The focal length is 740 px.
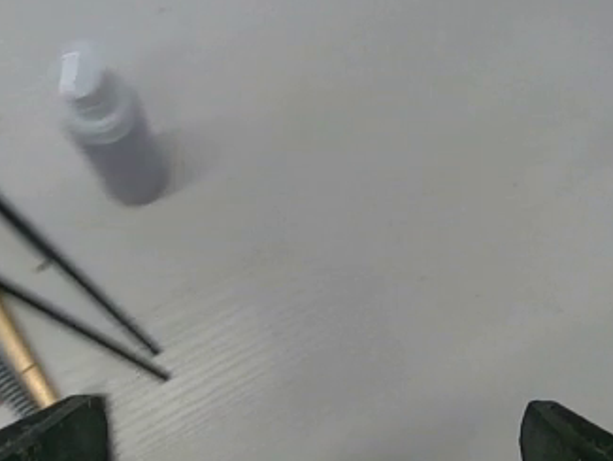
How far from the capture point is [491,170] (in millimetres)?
386

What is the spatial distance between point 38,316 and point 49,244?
0.035 meters

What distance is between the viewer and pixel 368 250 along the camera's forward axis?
1.216 feet

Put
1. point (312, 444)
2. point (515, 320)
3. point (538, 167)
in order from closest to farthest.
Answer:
point (312, 444), point (515, 320), point (538, 167)

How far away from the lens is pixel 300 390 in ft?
1.146

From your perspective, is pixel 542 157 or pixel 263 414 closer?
pixel 263 414

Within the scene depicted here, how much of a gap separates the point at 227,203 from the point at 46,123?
0.097 m

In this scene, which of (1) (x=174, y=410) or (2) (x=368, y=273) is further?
(2) (x=368, y=273)

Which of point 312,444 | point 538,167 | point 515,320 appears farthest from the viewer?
point 538,167

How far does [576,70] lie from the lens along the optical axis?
405 mm

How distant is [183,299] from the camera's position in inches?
14.10

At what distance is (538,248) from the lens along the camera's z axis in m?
0.376

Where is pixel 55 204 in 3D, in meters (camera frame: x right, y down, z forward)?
(-0.121, -0.011, 0.367)

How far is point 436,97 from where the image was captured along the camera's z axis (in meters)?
0.396

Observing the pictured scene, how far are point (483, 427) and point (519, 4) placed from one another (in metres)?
0.229

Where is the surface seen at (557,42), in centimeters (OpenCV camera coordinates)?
(13.7, -10.1, 40.9)

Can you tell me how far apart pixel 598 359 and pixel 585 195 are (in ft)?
0.284

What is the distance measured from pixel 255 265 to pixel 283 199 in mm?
37

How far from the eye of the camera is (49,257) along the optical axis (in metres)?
0.357

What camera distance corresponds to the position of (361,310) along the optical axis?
1.187 feet

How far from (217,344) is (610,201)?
21.7 centimetres

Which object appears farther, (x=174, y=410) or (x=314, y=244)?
(x=314, y=244)

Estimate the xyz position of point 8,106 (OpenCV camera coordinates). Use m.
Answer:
(-0.146, -0.060, 0.379)
